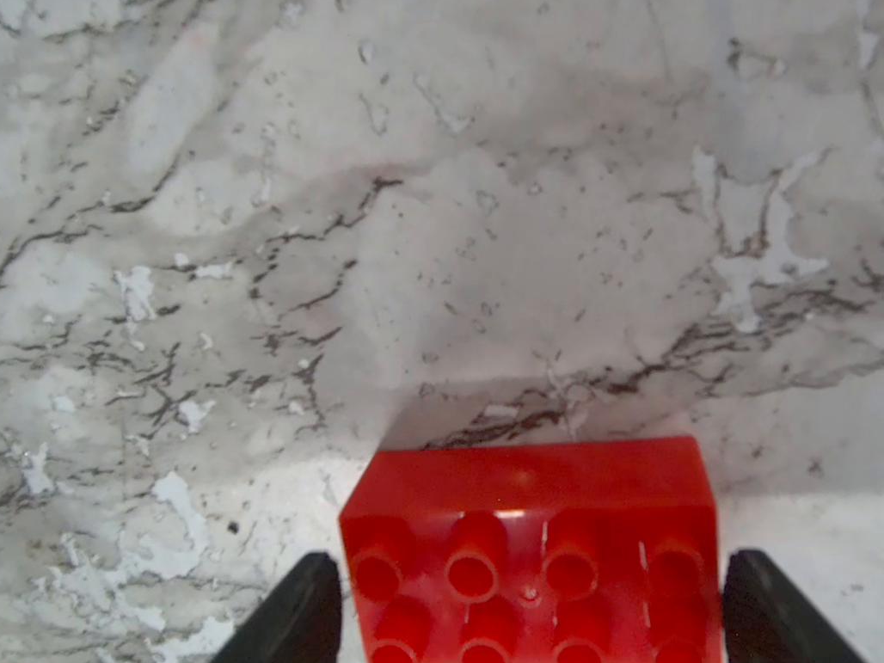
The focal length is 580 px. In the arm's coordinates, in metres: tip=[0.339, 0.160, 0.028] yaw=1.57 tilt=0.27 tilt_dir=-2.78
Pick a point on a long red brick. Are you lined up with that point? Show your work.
Long red brick: at (531, 534)
Where the gripper would land: (519, 588)
Error right in the picture ≈ 0.002 m
Error up in the picture ≈ 0.009 m
Picture right, in the arm's axes = (cos(yaw), sin(yaw)) = (cos(1.57), sin(1.57)) = (0.001, 1.000)
Picture up, in the arm's axes = (-sin(yaw), cos(yaw)) = (-1.000, 0.001)
Move = error right × picture right + error up × picture up = 0.002 × (0.001, 1.000) + 0.009 × (-1.000, 0.001) = (-0.009, 0.002) m
New position = tip + move = (0.339, 0.160) + (-0.009, 0.002) = (0.330, 0.162) m
Distance to move = √((-0.009)² + 0.002²) = 0.009 m
Lined up (within 0.02 m)? 0.009 < 0.02, so yes
